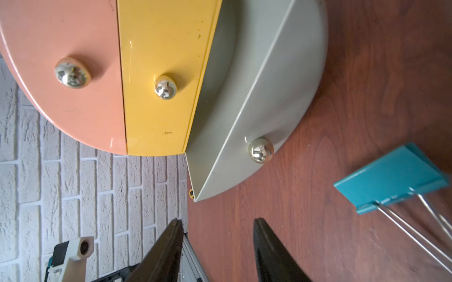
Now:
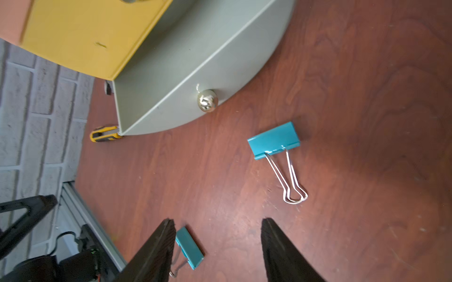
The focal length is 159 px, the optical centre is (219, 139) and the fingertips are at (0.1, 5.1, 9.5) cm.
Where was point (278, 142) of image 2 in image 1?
[395, 182]
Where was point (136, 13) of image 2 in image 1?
[179, 101]
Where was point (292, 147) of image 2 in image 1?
[431, 189]
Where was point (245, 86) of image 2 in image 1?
[308, 112]
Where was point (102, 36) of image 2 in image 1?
[166, 126]
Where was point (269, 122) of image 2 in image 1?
[364, 150]
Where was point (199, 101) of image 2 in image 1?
[251, 154]
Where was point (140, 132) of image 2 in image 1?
[209, 196]
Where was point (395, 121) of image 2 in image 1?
out of view
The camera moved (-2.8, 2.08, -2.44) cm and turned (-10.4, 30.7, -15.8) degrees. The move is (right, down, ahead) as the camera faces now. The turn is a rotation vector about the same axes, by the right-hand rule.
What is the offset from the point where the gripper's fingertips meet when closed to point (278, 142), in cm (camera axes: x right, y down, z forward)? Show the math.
In image 1: (395, 182)
Lens distortion: small
With the camera's turn undone = (395, 182) rotated by (10.4, -30.7, 15.8) degrees = (258, 166)
Shift in y = 166 − 142 = 24 px
Pixels from centre = 166 − 139 = 27 px
Depth = (focal length × move down − pixels from centre × move ahead) / shift = (159 × 2.08 − 27 × (-2.44)) / 24 = (330.72 − (-65.88)) / 24 = 396.6 / 24 = 16.5 cm
Right of the camera = (x − centre x) × depth / focal length = (278 − 219) × 16.5 / 159 = 6.1 cm
Down from the camera = (y − centre y) × depth / focal length = (142 − 139) × 16.5 / 159 = 0.3 cm
Offset = (right, down, depth) − fingertips = (6.1, 0.3, 16.5) − (0.1, 5.1, 9.5) = (6.0, -4.8, 7.0) cm
Between the fingers? no
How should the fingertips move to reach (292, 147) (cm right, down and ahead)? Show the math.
In image 1: (431, 189)
Lens distortion: small
With the camera's turn undone = (431, 189) rotated by (10.4, -30.7, 15.8) degrees = (272, 173)
Shift in y = 173 − 147 = 26 px
Pixels from centre = 173 − 139 = 34 px
Depth = (focal length × move down − pixels from centre × move ahead) / shift = (159 × 2.08 − 34 × (-2.44)) / 26 = (330.72 − (-82.96)) / 26 = 413.68 / 26 = 15.9 cm
Right of the camera = (x − centre x) × depth / focal length = (292 − 219) × 15.9 / 159 = 7.3 cm
Down from the camera = (y − centre y) × depth / focal length = (147 − 139) × 15.9 / 159 = 0.8 cm
Offset = (right, down, depth) − fingertips = (7.3, 0.8, 15.9) − (0.1, 5.1, 9.5) = (7.2, -4.3, 6.4) cm
Between the fingers? no
